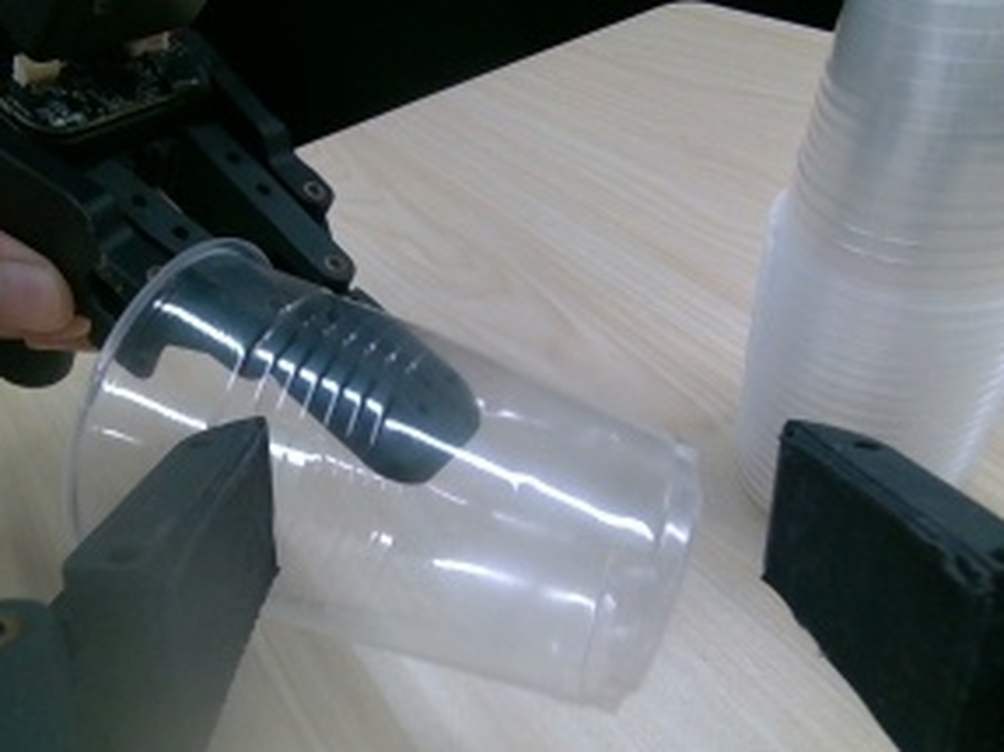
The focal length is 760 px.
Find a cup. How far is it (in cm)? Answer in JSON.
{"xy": [488, 512], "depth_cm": 12.5}
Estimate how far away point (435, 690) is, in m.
0.223
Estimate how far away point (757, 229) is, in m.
0.369
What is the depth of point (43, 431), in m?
0.336
